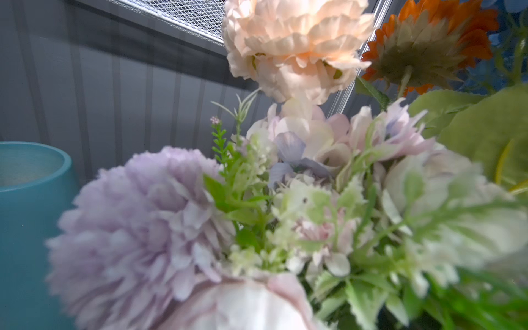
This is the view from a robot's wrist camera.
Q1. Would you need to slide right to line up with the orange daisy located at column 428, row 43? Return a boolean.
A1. true

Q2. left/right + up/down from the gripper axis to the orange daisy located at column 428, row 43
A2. 15.0 cm right, 10.5 cm up

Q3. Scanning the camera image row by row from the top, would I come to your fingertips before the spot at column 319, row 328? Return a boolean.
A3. true

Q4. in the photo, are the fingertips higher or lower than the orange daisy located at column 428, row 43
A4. lower

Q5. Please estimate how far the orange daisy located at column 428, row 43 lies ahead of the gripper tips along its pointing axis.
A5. ~13.2 cm

